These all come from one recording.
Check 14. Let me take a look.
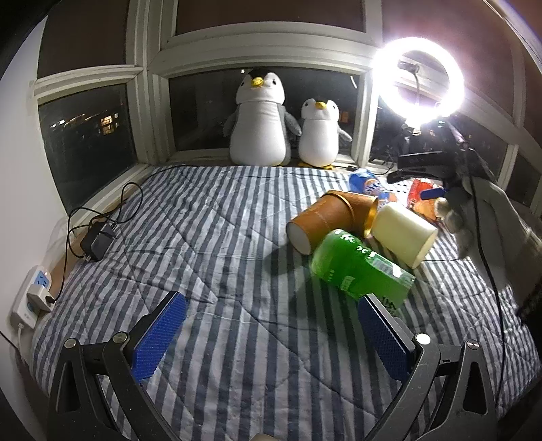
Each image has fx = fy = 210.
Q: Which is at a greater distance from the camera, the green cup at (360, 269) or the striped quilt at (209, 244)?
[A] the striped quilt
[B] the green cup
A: [A]
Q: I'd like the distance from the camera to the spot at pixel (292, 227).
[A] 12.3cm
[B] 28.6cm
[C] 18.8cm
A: [B]
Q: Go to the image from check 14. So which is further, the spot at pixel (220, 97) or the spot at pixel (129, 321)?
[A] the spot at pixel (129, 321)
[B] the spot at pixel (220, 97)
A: [B]
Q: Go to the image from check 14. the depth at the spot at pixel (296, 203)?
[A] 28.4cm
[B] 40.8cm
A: [B]
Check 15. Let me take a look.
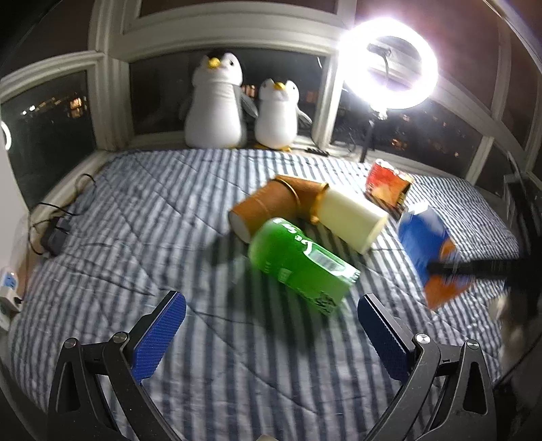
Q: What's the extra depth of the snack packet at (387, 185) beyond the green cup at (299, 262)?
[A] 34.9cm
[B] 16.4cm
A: [B]
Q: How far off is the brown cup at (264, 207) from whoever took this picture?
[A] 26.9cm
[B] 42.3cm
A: [A]
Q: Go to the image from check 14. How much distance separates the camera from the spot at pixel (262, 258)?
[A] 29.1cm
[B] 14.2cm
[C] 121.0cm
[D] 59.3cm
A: [A]
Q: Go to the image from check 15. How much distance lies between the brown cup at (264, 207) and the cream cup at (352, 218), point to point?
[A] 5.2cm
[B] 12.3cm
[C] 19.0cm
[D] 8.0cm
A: [B]
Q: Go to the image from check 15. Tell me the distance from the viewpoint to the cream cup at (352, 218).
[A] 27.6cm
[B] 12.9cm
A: [A]
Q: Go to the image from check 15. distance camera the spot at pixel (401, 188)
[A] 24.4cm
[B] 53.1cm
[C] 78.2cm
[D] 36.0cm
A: [D]
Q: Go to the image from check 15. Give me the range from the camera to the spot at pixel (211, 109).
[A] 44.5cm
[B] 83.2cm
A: [A]
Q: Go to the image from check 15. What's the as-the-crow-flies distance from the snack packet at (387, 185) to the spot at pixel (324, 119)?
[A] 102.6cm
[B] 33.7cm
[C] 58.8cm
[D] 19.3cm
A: [B]
